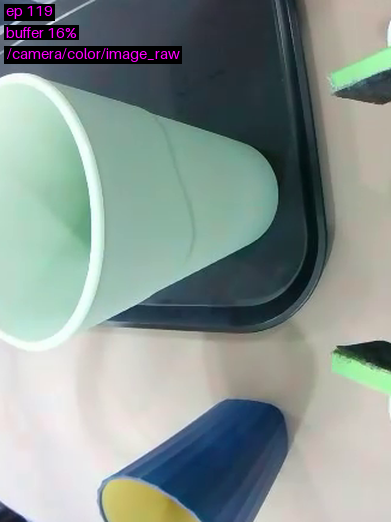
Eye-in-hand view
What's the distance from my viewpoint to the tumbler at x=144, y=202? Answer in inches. 4.9 inches
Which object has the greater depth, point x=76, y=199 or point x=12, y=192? Point x=76, y=199
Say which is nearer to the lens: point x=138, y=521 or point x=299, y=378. Point x=138, y=521
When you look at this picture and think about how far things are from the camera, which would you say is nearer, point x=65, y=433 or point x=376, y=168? Point x=376, y=168
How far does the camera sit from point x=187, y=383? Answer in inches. 12.3 inches
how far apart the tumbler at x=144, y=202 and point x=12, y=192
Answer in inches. 3.1 inches
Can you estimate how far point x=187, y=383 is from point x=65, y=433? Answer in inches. 7.2 inches
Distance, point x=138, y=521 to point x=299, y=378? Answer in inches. 5.3 inches
